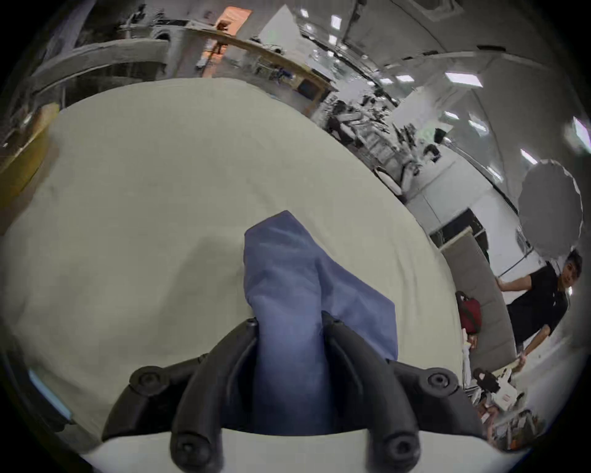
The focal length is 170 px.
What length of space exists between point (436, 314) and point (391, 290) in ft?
1.108

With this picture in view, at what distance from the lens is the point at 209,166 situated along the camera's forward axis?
0.740 feet

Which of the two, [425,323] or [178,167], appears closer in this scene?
[178,167]

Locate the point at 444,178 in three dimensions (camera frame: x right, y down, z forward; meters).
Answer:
(2.862, -1.123, 2.441)

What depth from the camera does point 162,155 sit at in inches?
7.44

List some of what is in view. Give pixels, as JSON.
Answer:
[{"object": "shirt", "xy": [287, 304]}]

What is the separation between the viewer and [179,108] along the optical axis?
269mm

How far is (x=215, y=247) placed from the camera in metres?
0.174

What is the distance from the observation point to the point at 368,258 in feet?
1.075

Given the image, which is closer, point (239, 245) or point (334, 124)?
point (239, 245)

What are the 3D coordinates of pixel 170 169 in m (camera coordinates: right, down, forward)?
(-0.171, -0.092, 0.186)

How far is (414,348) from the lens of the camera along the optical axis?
264 millimetres

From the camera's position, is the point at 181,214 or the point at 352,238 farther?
the point at 352,238

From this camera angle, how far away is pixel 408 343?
25.9 centimetres

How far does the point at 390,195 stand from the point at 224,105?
0.917 metres

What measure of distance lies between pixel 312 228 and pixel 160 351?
0.252 m

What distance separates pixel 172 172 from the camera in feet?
0.611

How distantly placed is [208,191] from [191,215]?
4.4 centimetres
